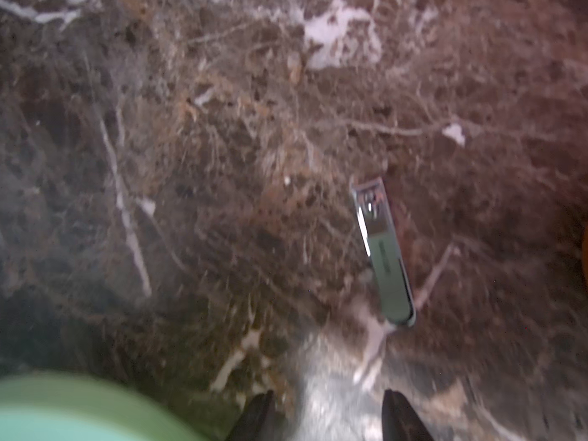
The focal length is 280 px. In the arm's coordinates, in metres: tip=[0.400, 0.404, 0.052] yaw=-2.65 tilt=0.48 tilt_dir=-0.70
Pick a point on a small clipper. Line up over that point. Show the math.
Small clipper: pixel (373, 213)
Going straight down, the gripper lands at: (339, 367)
Gap right in the picture ≈ 0.015 m
Gap up in the picture ≈ 0.064 m
Picture right, in the arm's axes = (cos(yaw), sin(yaw)) = (cos(-2.65), sin(-2.65)) = (-0.882, -0.472)
Picture up, in the arm's axes = (-sin(yaw), cos(yaw)) = (0.472, -0.882)
Move = gap right * picture right + gap up * picture up = 0.015 * (-0.882, -0.472) + 0.064 * (0.472, -0.882) = (0.017, -0.064) m
Goal = tip + move = (0.400, 0.404) + (0.017, -0.064) = (0.417, 0.340) m
Distance to move = sqrt(0.017^2 + (-0.064)^2) = 0.066 m
Lined up already (within 0.02 m)? 0.066 >= 0.02, so no
